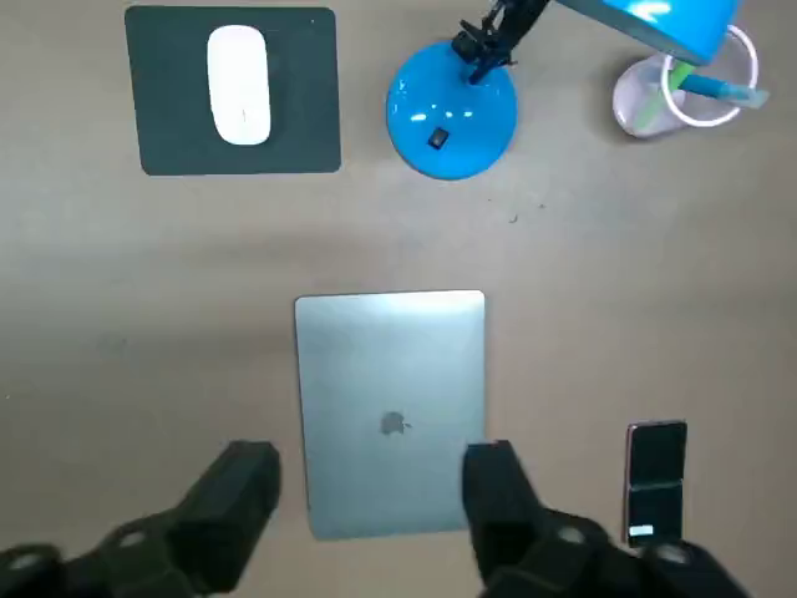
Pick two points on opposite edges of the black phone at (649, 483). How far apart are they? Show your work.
Physical size ≈ 7.5 cm
Endpoints: (626, 482), (682, 485)
Size in the image = sqrt((682 - 626)^2 + (485 - 482)^2) = 56 px
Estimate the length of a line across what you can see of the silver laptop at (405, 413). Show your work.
Physical size ≈ 21.3 cm
Endpoints: (303, 418), (483, 410)
Size in the image = sqrt((483 - 303)^2 + (418 - 410)^2) = 180 px
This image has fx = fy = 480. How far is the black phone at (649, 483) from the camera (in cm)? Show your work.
Distance from the camera = focal length * physical size / size in the image = 480 * 7.5 / 56 = 64.3 cm
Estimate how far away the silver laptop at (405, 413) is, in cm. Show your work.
Distance from the camera = focal length * physical size / size in the image = 480 * 21.3 / 180 = 56.8 cm
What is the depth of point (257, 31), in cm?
46.9
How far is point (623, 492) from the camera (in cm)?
61.2
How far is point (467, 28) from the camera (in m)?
0.439
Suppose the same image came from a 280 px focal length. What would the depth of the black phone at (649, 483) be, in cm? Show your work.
Distance from the camera = focal length * physical size / size in the image = 280 * 7.5 / 56 = 37.5 cm
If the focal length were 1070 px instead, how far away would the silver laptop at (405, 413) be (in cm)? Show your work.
Distance from the camera = focal length * physical size / size in the image = 1070 * 21.3 / 180 = 126.6 cm
